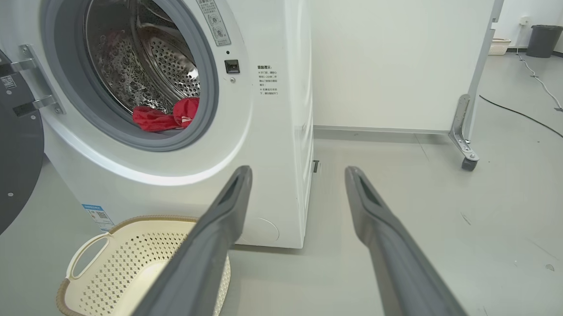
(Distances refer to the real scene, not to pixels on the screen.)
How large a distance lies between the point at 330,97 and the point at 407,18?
0.35 meters

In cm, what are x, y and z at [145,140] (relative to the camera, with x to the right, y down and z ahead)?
(-27.4, -3.6, 48.9)

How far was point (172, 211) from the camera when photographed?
563 mm

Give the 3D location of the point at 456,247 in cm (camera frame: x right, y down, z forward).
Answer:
(44.7, 22.8, 57.9)

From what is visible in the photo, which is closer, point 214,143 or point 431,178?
point 214,143

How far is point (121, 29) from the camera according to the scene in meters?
0.67

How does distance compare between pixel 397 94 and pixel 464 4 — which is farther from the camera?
pixel 397 94

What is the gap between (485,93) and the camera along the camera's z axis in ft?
4.70

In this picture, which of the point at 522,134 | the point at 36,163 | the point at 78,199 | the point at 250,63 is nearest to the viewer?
the point at 250,63

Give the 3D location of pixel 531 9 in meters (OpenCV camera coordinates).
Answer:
(2.448, -1.467, 2.194)

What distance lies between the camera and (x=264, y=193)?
49.3 cm

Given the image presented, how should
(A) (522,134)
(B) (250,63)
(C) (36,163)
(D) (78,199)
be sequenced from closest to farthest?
1. (B) (250,63)
2. (C) (36,163)
3. (D) (78,199)
4. (A) (522,134)

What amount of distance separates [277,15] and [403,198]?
66.0 centimetres

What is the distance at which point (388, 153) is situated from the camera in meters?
0.97

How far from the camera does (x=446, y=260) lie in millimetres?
552

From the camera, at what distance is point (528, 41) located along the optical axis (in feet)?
7.48

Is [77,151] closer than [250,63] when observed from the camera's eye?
No

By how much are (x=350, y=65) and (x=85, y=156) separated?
32.29 inches

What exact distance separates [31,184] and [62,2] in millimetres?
324

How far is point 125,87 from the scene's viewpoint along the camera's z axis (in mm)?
684

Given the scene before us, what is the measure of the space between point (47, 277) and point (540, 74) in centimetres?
292.5

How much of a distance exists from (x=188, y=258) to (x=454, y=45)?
0.99 m

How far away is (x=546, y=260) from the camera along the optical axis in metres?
0.52
